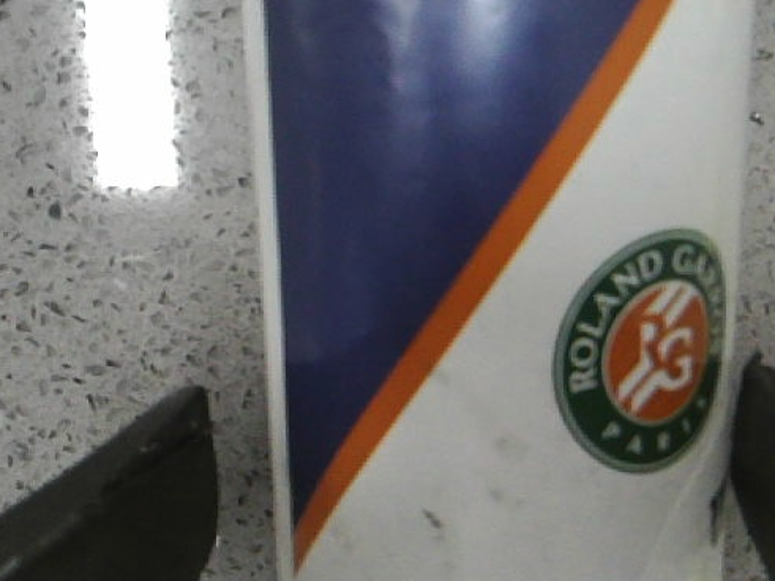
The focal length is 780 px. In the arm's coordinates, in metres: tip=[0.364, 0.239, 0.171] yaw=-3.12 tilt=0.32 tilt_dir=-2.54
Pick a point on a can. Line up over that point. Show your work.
Can: pixel (499, 49)
Spot straight below the gripper: (480, 435)
Gap right in the picture ≈ -0.004 m
Gap up in the picture ≈ 0.056 m
Picture right, in the arm's axes = (cos(yaw), sin(yaw)) = (cos(-3.12), sin(-3.12)) = (-1.000, -0.022)
Picture up, in the arm's axes = (-sin(yaw), cos(yaw)) = (0.022, -1.000)
Move = gap right · picture right + gap up · picture up = -0.004 · (-1.000, -0.022) + 0.056 · (0.022, -1.000) = (0.005, -0.056) m
New position = tip + move = (0.364, 0.239) + (0.005, -0.056) = (0.369, 0.183) m
Length of the move = √(0.005² + (-0.056)²) = 0.056 m
Lined up before moving (within 0.02 m)? 0.056 ≥ 0.02, so no
